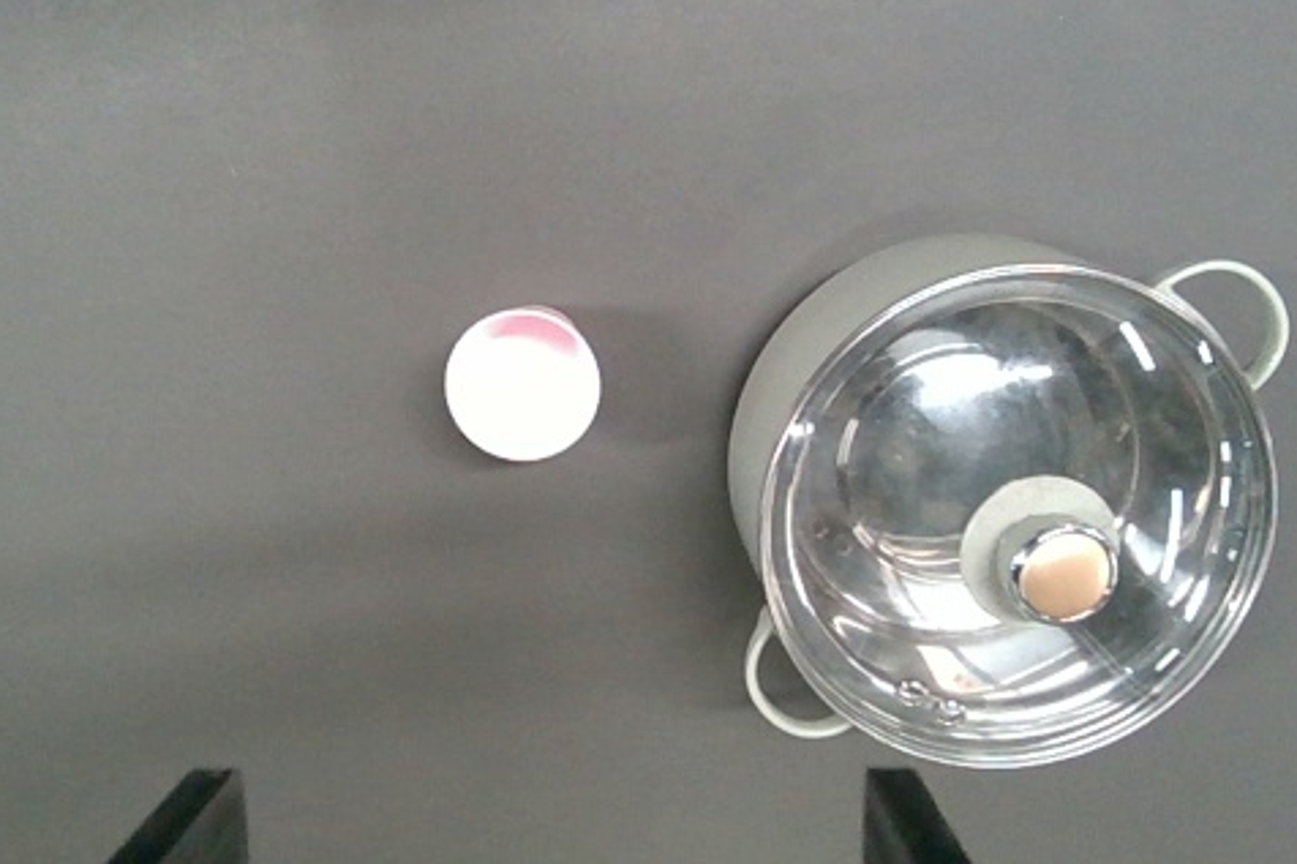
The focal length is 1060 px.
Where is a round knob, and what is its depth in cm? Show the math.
Location: (1066, 573)
Edge pixels: (1012, 573), (1115, 573)
Apparent size = 1115 - 1012 = 103 px
Physical size ≈ 4.3 cm
Depth = focal length * physical size / apparent size = 1060 * 4.3 / 103 = 44.3 cm
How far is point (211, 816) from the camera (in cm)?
13.9
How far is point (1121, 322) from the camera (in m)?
0.501
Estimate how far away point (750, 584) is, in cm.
63.6
